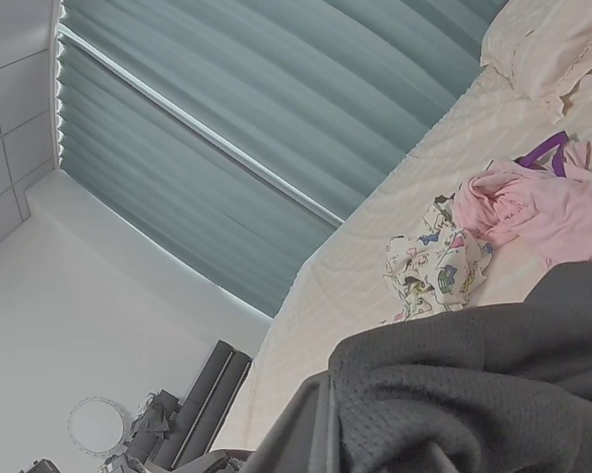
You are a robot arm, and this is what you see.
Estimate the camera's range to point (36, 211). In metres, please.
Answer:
2.858 metres
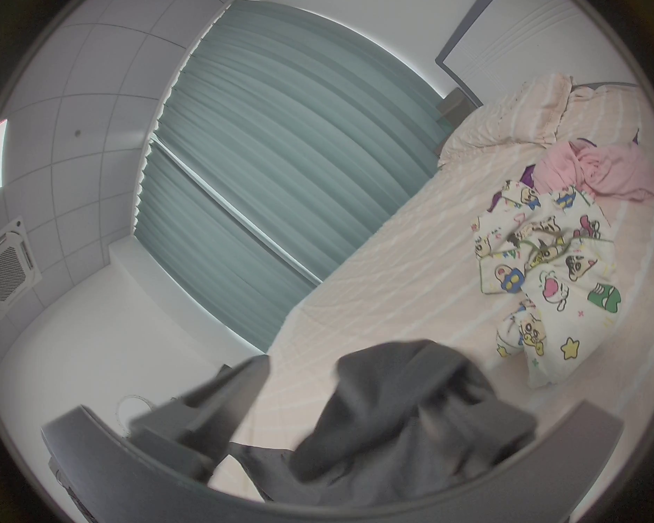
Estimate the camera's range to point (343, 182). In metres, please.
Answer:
1.305 metres
